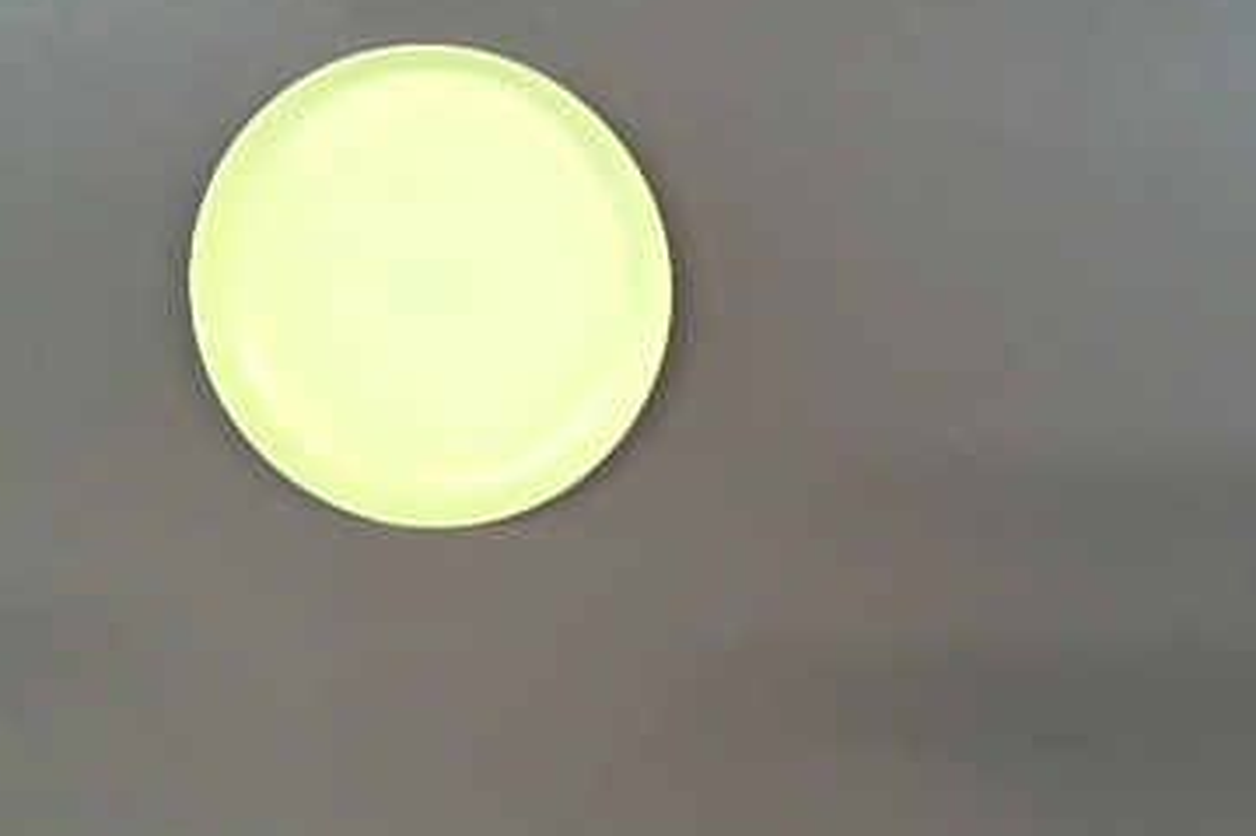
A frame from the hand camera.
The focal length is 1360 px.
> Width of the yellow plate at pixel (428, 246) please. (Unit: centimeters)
18.4 centimeters
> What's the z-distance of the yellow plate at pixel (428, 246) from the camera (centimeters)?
52.5 centimeters
